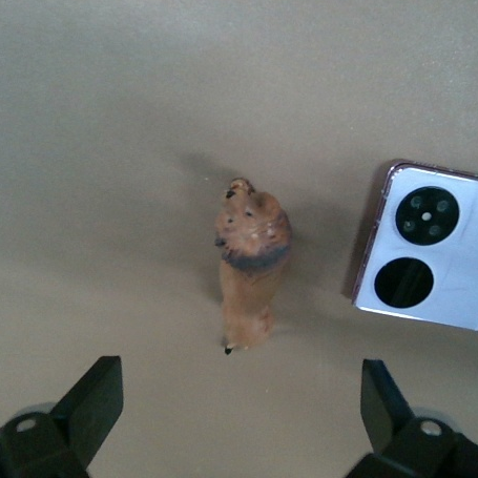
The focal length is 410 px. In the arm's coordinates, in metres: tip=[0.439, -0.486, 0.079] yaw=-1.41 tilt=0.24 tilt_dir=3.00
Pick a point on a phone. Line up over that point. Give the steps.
Phone: pixel (448, 228)
Going straight down, the gripper lands at: (252, 330)
Offset right in the image ≈ 0.098 m
Offset up in the image ≈ 0.045 m
Image right, in the arm's axes = (cos(yaw), sin(yaw)) = (cos(-1.41), sin(-1.41)) = (0.160, -0.987)
Image up, in the arm's axes = (-sin(yaw), cos(yaw)) = (0.987, 0.160)
Move = offset right × image right + offset up × image up = 0.098 × (0.160, -0.987) + 0.045 × (0.987, 0.160) = (0.060, -0.090) m
Target = tip + move = (0.439, -0.486) + (0.060, -0.090) = (0.499, -0.576) m
Distance to move = √(0.060² + (-0.090)²) = 0.108 m
Already lined up (within 0.02 m)? 0.108 ≥ 0.02, so no
